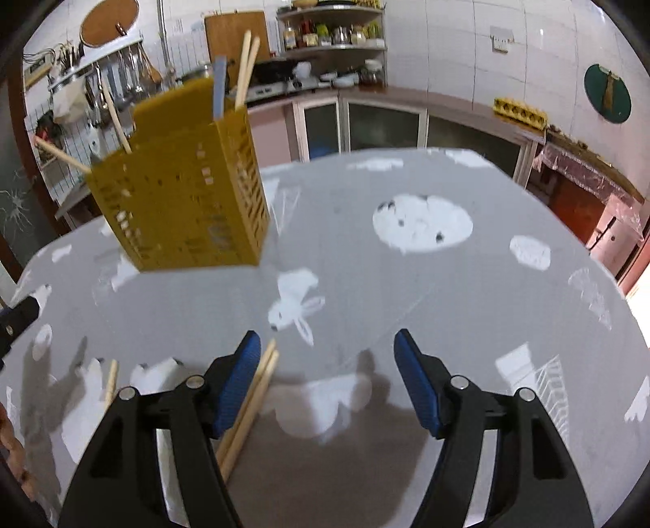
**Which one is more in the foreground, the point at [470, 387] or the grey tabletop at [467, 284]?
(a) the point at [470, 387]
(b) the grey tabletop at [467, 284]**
a

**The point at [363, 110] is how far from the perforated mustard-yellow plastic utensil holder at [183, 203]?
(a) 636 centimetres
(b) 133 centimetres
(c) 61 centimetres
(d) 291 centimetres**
b

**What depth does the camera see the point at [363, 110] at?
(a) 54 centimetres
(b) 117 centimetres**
b

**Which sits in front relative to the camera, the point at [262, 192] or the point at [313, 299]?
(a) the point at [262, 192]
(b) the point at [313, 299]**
b

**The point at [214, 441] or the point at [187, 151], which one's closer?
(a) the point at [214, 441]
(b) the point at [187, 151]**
a

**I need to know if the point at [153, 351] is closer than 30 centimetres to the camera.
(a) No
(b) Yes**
b

